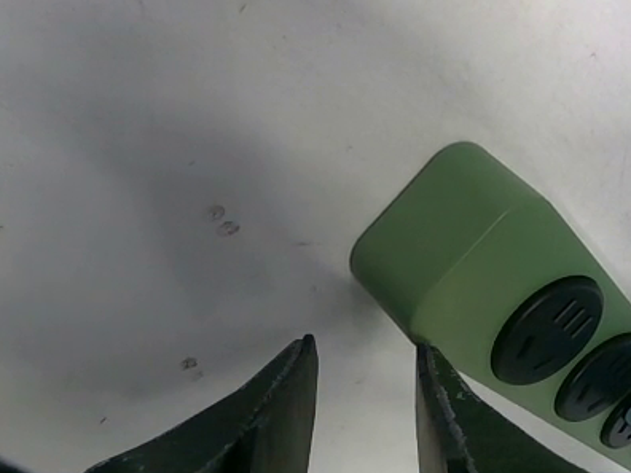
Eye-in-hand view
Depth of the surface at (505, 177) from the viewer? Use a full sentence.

The range from the camera to the surface at (505, 177) is 0.141 meters.

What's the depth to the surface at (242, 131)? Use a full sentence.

The distance from the camera to the surface at (242, 131) is 0.131 meters.

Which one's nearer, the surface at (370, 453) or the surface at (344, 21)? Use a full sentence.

The nearer to the camera, of the surface at (370, 453) and the surface at (344, 21), is the surface at (344, 21).

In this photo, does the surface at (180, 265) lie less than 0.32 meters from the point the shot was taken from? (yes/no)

Yes.

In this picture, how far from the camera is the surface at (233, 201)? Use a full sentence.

Along the camera's viewing axis, the surface at (233, 201) is 0.138 meters out.

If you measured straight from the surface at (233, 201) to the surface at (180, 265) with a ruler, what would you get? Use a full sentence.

Between the surface at (233, 201) and the surface at (180, 265), the distance is 0.019 meters.

